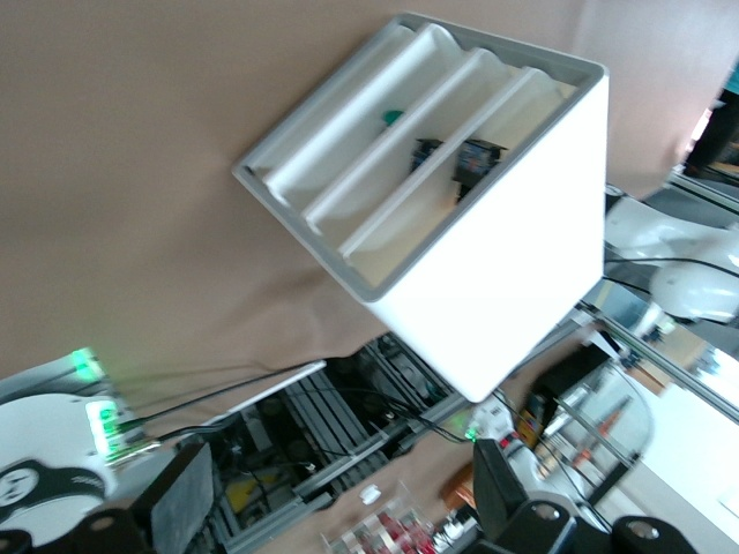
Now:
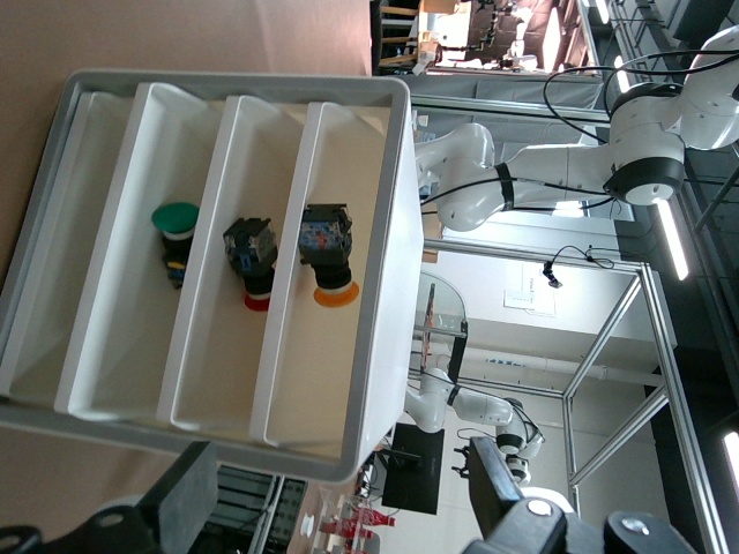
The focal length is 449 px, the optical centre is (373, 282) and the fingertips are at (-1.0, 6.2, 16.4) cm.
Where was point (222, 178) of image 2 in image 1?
[436, 97]
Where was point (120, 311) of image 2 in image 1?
[328, 158]
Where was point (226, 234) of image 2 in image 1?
[418, 140]
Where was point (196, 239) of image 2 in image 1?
[390, 128]
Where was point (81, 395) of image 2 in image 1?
[280, 184]
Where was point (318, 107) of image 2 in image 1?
[527, 70]
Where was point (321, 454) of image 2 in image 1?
[368, 280]
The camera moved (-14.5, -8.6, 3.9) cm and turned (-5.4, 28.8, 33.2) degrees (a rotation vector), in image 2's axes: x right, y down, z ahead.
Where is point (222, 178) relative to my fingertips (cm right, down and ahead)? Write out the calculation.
Match in image 1: (436, 97)
Lens distortion: small
Corrected for the turn = (436, 97) rotated by (5.4, -28.8, -33.2) degrees = (61, 86)
Disparity in x = 61 − 222 = -161 px
Pixels from centre = 61 − 373 = -312 px
Depth = (focal length × move right − pixels from centre × move ahead) / disparity = (449 × (-14.5) − (-312) × 3.9) / (-161) = (-6510.5 − (-1216.8)) / (-161) = -5293.7 / (-161) = 32.9 cm
Right of the camera = (x − centre x) × depth / focal length = (222 − 373) × 32.9 / 449 = -11.1 cm
Down from the camera = (y − centre y) × depth / focal length = (178 − 282) × 32.9 / 449 = -7.6 cm
From the fingertips = (right, down, depth) − fingertips = (-11.1, -7.6, 32.9) − (-1.0, 6.2, 16.4) = (-10.1, -13.8, 16.5) cm
Would the fingertips close on that exact spot? no
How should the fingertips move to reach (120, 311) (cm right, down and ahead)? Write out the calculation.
Match in image 1: (328, 158)
Lens distortion: small
Corrected for the turn = (328, 158) rotated by (5.4, -28.8, -33.2) degrees = (-29, 210)
Disparity in x = -29 − 120 = -149 px
Pixels from centre = -29 − 373 = -402 px
Depth = (focal length × move right − pixels from centre × move ahead) / disparity = (449 × (-14.5) − (-402) × 3.9) / (-149) = (-6510.5 − (-1567.8)) / (-149) = -4942.7 / (-149) = 33.2 cm
Right of the camera ≈ -18.9 cm
Down from the camera ≈ 2.2 cm
From the fingertips = (right, down, depth) − fingertips = (-18.9, 2.2, 33.2) − (-1.0, 6.2, 16.4) = (-17.9, -4.0, 16.8) cm
Would the fingertips close on that exact spot? no
